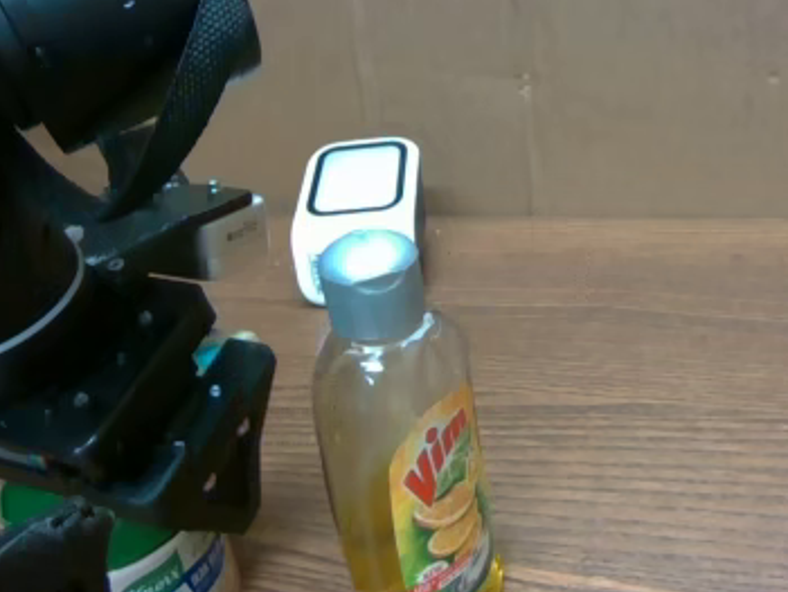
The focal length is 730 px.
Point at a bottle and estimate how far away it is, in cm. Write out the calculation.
Pixel: (401, 462)
Opposite edges: (323, 459), (477, 434)
Apparent size = sqrt((477 - 323)^2 + (459 - 434)^2) = 156 px
True size ≈ 5.1 cm
Depth = focal length * true size / apparent size = 730 * 5.1 / 156 = 23.9 cm
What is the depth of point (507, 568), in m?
0.310
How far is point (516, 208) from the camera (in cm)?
65.1
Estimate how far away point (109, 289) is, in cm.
22.0
